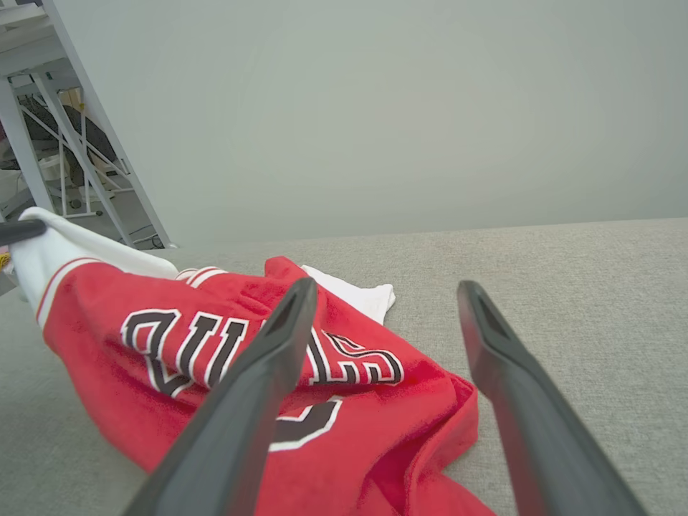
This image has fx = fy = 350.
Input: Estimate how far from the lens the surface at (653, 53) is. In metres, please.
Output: Approximately 0.431 m
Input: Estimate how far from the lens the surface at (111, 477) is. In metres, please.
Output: Approximately 0.227 m
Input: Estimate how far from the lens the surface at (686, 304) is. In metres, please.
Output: Approximately 0.241 m
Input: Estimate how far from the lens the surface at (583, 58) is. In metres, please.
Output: Approximately 0.461 m
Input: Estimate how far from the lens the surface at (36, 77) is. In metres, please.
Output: Approximately 1.230 m
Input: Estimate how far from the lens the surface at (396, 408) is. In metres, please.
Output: Approximately 0.184 m
